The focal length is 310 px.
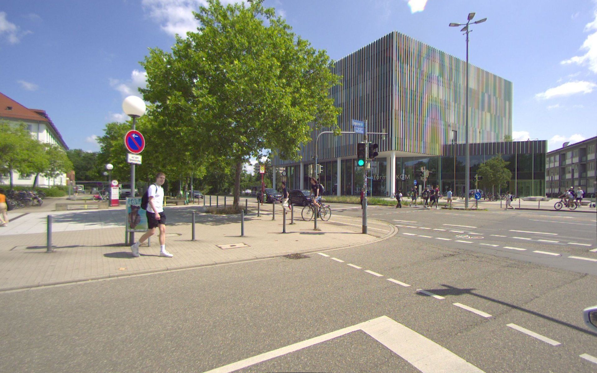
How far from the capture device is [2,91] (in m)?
49.5

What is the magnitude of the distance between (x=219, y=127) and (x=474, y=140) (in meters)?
68.7

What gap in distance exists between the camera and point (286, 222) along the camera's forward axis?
41.0ft

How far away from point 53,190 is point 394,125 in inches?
2048

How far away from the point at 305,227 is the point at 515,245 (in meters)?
6.35

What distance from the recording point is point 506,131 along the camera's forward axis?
76837mm

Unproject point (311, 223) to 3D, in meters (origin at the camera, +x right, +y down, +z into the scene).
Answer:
(0.43, 1.35, 12.34)

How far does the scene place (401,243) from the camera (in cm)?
876

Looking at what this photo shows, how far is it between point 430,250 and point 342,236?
2.84 meters

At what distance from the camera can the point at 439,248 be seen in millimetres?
8102

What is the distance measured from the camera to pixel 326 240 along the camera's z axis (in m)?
9.42

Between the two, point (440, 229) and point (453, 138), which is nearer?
point (440, 229)

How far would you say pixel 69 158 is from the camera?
128 feet

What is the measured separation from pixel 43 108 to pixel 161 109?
169 ft

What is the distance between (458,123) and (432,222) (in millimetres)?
59386

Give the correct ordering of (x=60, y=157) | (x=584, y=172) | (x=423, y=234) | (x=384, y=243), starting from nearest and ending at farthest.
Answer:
1. (x=384, y=243)
2. (x=423, y=234)
3. (x=60, y=157)
4. (x=584, y=172)

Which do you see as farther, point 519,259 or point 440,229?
point 440,229

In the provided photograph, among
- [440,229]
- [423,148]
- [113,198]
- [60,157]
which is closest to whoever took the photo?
[440,229]

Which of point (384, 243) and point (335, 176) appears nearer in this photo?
point (384, 243)

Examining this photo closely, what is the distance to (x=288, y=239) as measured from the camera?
30.1 ft

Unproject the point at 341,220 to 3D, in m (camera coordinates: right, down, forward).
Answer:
(1.90, 1.42, 14.12)

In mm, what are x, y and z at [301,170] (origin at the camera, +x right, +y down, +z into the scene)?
(256, -4373, 77721)

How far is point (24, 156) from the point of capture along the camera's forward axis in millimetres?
23549
